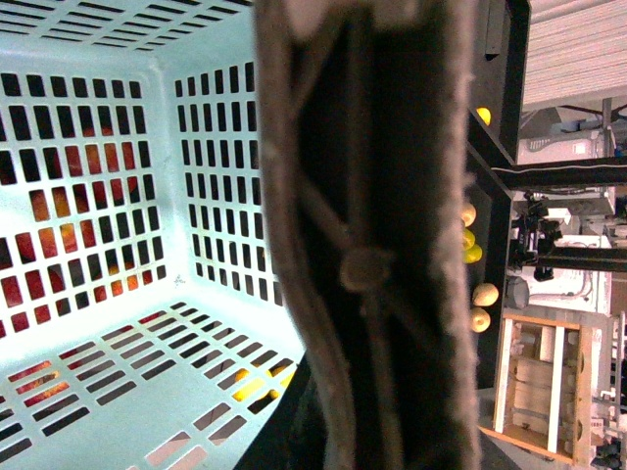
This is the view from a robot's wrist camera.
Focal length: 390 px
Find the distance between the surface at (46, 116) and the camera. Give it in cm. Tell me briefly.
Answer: I'd estimate 26.2 cm.
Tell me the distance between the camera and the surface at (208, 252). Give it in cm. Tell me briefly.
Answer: Maybe 34.4 cm.
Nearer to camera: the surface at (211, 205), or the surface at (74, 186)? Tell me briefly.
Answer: The surface at (74, 186), by the look of it.
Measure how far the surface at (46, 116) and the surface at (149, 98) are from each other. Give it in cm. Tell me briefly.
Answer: Roughly 7.3 cm.
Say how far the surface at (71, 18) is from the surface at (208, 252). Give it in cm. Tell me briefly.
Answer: Straight line: 19.2 cm.
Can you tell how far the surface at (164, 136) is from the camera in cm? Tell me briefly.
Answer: I'd estimate 31.9 cm.
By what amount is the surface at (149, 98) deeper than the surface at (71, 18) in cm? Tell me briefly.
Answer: Depth difference is 10.1 cm.
